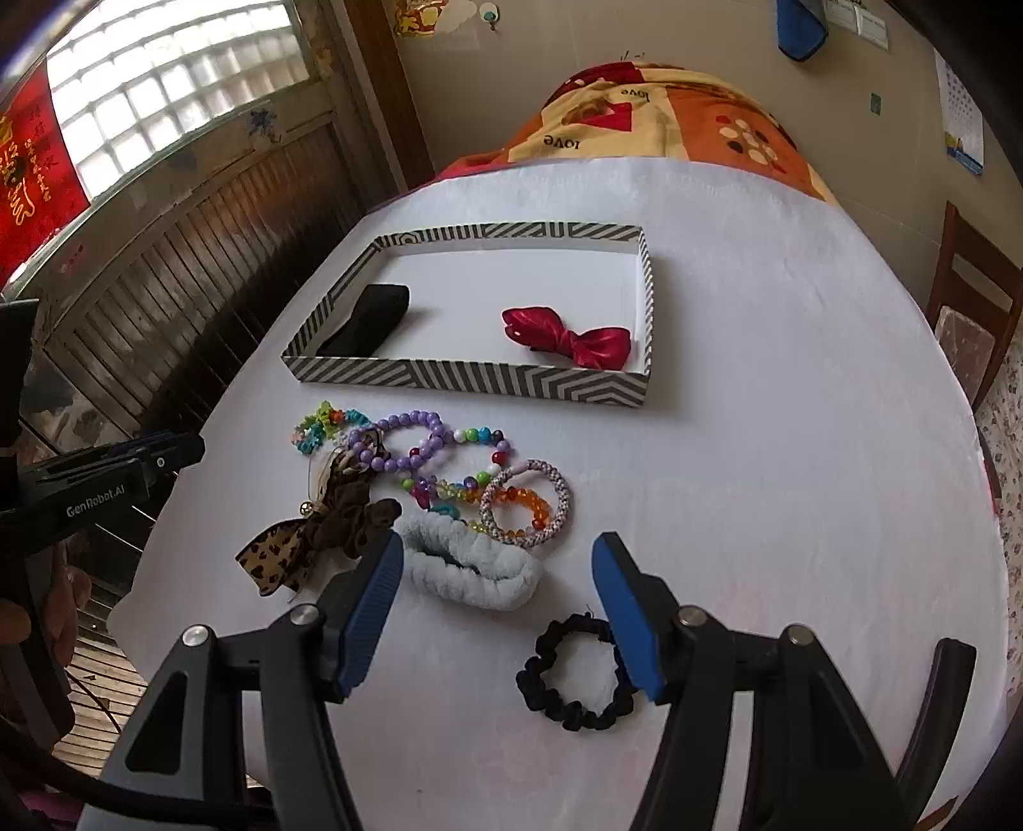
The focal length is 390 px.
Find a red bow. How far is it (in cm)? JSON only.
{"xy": [570, 342], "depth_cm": 29.0}
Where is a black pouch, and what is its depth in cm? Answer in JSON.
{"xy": [368, 326], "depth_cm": 34.1}
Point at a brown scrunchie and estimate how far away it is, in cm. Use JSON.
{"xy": [355, 521], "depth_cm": 22.3}
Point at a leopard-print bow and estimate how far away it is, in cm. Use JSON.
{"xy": [275, 553], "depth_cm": 21.9}
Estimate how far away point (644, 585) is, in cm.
8.5
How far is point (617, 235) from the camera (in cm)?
37.0
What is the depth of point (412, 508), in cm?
25.6
